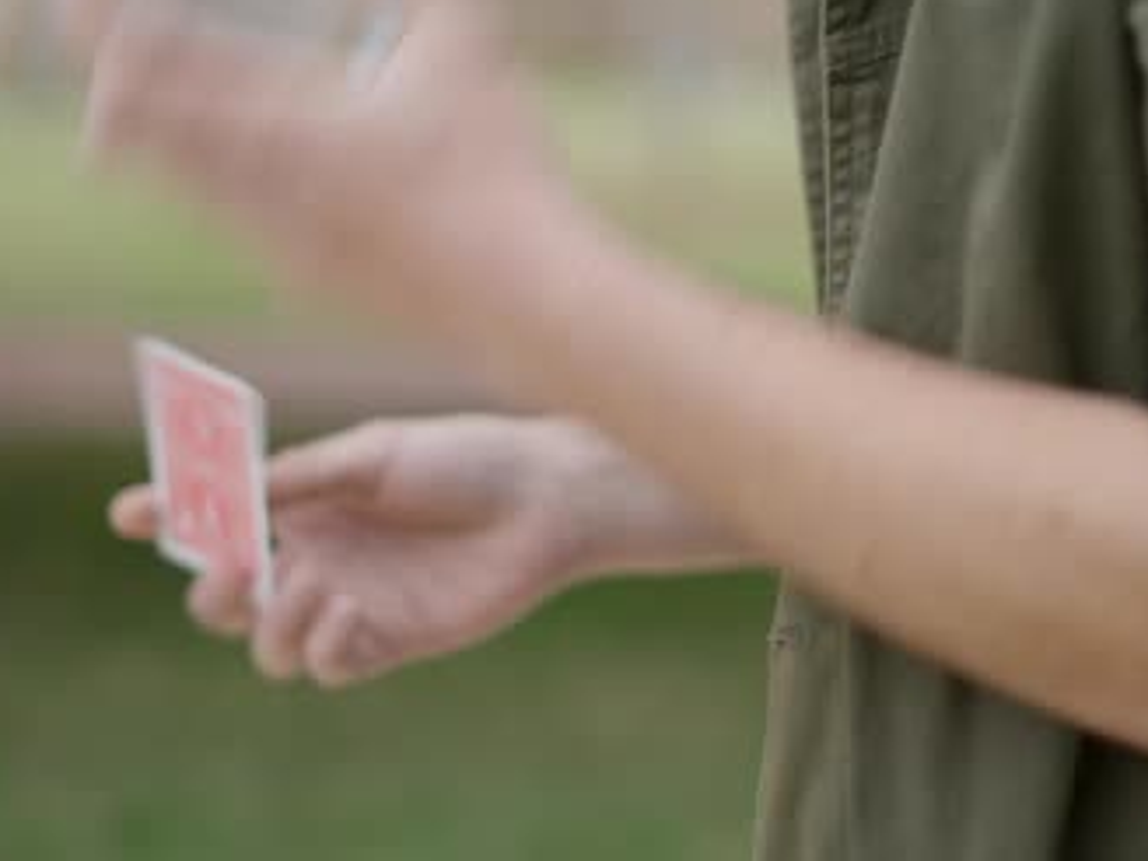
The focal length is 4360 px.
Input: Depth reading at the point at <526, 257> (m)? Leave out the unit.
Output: 1.22
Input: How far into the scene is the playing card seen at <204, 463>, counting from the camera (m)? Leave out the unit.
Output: 1.50
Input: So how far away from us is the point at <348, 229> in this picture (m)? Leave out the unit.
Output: 1.21
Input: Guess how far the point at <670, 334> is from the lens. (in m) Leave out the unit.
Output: 1.22
